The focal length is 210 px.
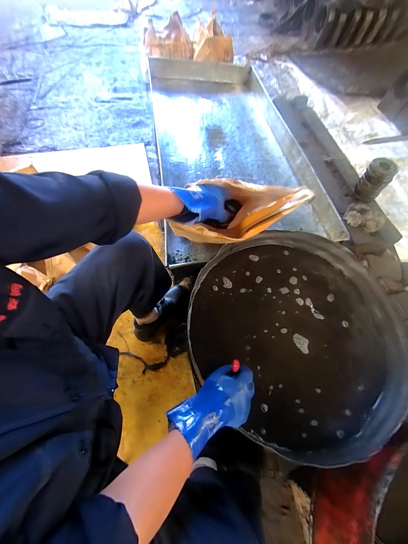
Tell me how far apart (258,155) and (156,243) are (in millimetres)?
724

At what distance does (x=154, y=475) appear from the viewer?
28.0cm

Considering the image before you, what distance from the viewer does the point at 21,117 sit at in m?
1.429

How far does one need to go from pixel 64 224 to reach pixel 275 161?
3.810ft

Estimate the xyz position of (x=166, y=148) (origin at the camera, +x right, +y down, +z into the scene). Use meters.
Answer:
(-0.201, -0.658, 1.145)

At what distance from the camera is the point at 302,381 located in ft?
1.812

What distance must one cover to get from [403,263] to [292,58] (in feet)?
6.154

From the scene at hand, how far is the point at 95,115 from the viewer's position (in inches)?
57.86

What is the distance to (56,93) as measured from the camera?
1.529m

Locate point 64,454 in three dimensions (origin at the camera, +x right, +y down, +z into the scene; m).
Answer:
(-0.131, 0.171, 0.200)

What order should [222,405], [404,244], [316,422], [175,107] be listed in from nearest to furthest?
[222,405]
[316,422]
[404,244]
[175,107]

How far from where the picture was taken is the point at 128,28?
189.6cm

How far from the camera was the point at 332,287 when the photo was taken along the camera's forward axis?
67.7 cm

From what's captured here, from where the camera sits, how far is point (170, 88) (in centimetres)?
140.3

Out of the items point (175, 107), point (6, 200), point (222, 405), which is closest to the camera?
point (6, 200)

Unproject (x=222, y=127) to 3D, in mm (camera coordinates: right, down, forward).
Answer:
(106, -840, 1249)

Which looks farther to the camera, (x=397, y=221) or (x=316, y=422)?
(x=397, y=221)

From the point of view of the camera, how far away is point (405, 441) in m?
0.448

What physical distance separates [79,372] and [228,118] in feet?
4.811

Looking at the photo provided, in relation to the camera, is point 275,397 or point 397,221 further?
point 397,221

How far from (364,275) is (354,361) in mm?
249

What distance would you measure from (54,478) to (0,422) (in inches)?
2.71

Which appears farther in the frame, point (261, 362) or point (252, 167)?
point (252, 167)
